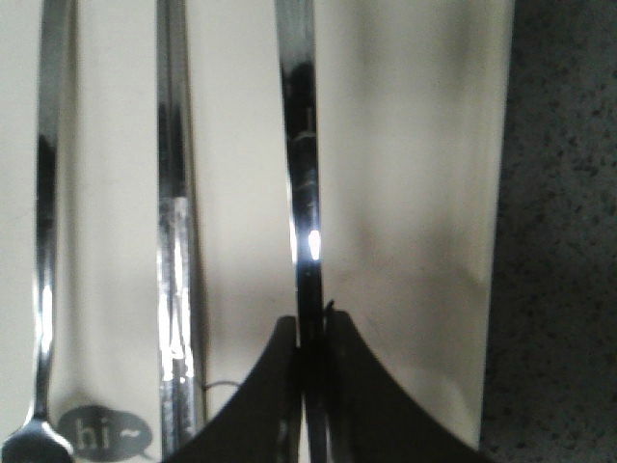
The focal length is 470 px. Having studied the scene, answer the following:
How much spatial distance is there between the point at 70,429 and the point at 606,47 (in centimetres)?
19.9

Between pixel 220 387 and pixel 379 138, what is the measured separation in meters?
0.091

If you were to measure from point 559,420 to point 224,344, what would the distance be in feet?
0.335

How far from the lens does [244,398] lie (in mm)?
78

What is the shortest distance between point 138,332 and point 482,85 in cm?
12.7

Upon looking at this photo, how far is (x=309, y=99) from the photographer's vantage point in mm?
96

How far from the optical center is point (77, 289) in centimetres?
15.4

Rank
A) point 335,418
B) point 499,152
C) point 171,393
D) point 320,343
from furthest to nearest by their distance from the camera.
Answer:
point 171,393 → point 499,152 → point 320,343 → point 335,418

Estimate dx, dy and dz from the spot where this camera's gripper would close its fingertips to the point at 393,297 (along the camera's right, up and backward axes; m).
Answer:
(0.023, 0.009, -0.026)

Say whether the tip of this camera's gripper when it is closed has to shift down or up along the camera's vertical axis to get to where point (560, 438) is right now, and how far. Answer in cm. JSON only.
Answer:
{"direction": "down", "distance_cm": 3.2}

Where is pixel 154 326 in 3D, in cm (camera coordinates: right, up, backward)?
(-4.8, -3.4, -15.1)

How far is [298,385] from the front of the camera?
82 mm

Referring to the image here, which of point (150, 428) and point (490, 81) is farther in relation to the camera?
point (150, 428)

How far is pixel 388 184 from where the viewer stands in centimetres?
14.1

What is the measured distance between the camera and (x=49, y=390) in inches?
6.11

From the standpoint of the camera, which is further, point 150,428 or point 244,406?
point 150,428

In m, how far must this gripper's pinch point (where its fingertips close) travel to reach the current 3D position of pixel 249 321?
0.038

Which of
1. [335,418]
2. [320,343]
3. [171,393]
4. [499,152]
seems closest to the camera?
[335,418]

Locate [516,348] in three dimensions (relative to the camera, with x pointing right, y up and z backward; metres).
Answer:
(0.062, -0.038, -0.140)

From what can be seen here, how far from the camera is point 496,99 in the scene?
13.1cm

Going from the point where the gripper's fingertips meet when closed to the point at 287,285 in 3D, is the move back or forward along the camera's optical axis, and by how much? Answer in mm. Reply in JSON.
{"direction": "forward", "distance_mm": 29}

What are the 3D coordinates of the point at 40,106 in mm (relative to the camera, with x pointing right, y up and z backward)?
(-84, 36, -152)

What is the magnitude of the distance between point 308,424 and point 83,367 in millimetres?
104

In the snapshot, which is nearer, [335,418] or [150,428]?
[335,418]

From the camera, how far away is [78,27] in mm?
150

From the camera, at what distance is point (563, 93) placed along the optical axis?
13.6cm
